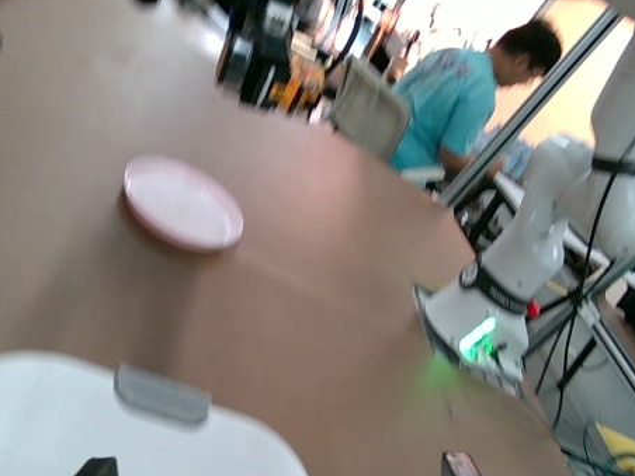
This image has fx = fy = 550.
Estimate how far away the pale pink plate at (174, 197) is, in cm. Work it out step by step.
Real size ~ 18.9 cm
Edges: (123, 176), (240, 234)
Apparent size = sqrt((240 - 123)**2 + (234 - 176)**2) = 131 px
Distance from the camera = focal length * real size / apparent size = 550 * 18.9 / 131 = 79.4 cm
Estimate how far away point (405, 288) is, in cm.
107.3
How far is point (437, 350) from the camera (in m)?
0.96
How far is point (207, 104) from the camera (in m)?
1.19
